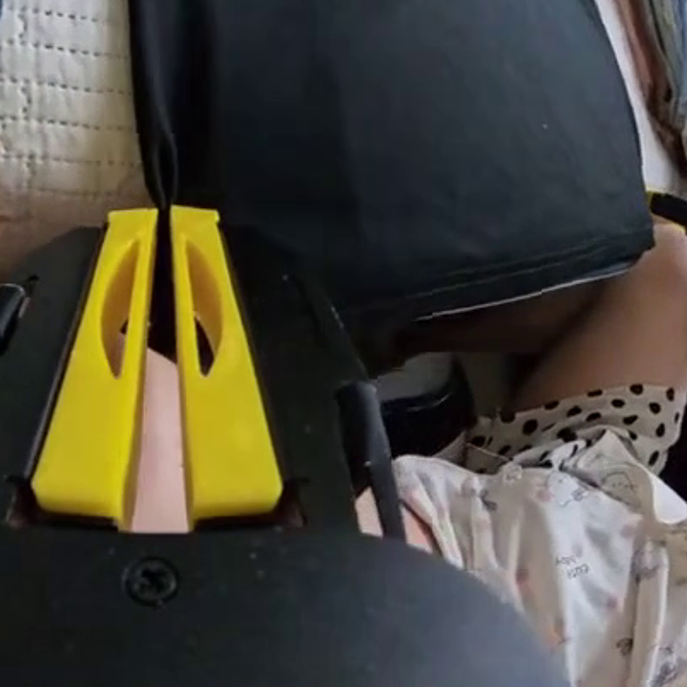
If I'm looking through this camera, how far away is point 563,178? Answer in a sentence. From the look of it, point 563,178 is 52.6 centimetres from the camera.
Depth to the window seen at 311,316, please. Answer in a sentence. This image doesn't seem to have a window in it.
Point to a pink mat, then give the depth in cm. The camera can't see the pink mat from here.
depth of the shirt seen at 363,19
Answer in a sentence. From where the picture was taken, the shirt seen at 363,19 is about 32.8 centimetres away.
